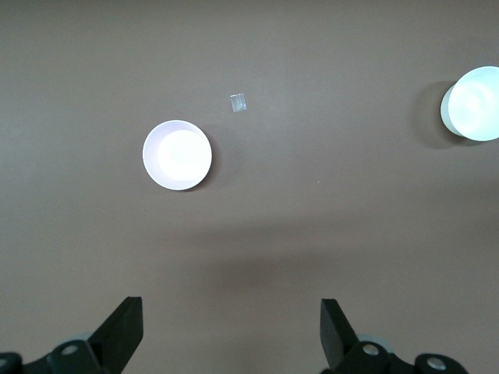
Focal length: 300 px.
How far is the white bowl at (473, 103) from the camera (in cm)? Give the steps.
Real size: about 11.0 cm
Opposite edges: (469, 72), (469, 139)
Size in pixels = 139 - 72 = 67 px
Depth = focal length * real size / size in pixels = 300 * 11.0 / 67 = 49.3 cm
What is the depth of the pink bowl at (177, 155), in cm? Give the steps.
Real size: about 12.4 cm
Opposite edges: (177, 120), (177, 190)
Size in pixels = 190 - 120 = 70 px
Depth = focal length * real size / size in pixels = 300 * 12.4 / 70 = 53.1 cm
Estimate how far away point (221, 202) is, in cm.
56.3
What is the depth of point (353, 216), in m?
0.557
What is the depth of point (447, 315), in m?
0.575
